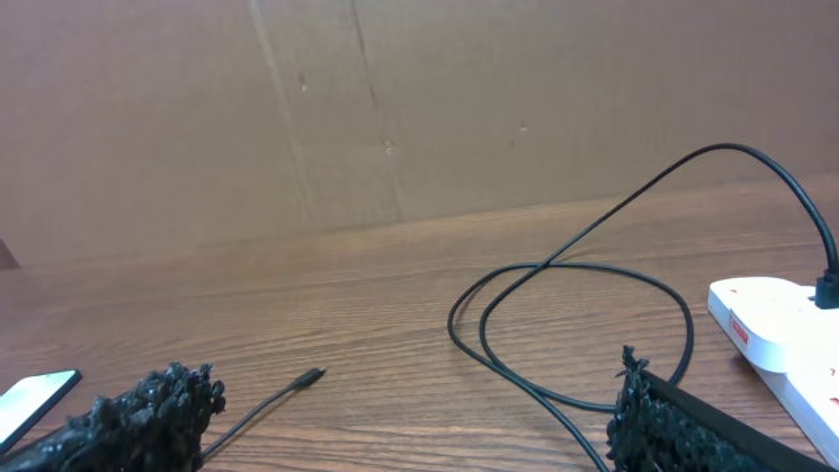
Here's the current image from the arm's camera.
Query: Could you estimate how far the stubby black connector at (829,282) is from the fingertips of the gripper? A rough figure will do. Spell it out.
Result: thirty-two centimetres
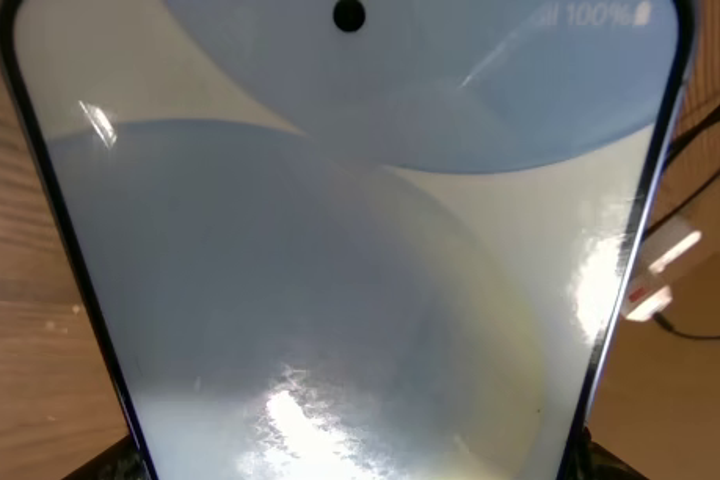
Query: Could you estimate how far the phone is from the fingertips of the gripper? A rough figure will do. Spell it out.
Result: six centimetres
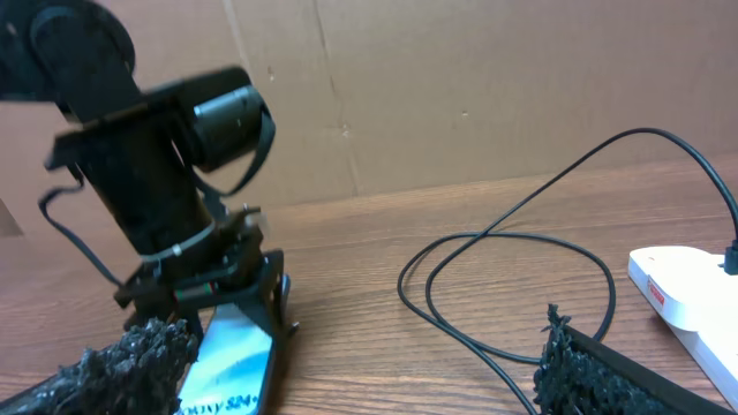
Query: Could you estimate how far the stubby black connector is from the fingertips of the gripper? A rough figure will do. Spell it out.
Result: thirty-two centimetres
